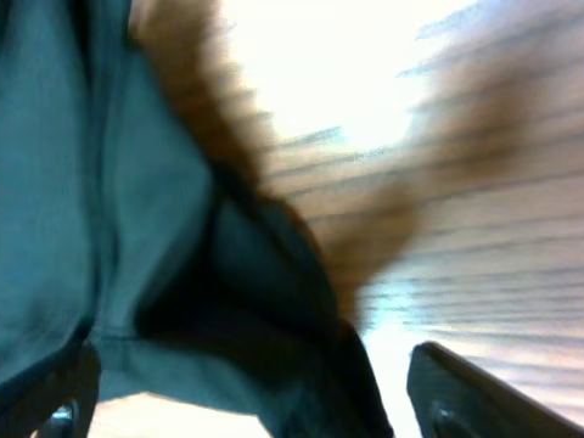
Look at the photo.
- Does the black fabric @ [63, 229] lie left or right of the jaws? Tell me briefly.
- With respect to the fingers, the black fabric @ [63, 229] is located on the left.
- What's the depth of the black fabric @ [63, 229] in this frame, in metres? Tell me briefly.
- In this image, the depth of the black fabric @ [63, 229] is roughly 0.171 meters.
